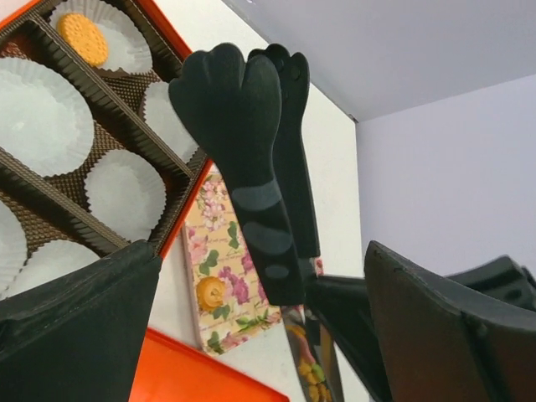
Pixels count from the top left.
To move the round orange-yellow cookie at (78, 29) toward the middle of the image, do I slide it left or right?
right

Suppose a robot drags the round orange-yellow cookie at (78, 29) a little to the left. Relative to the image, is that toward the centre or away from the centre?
away from the centre

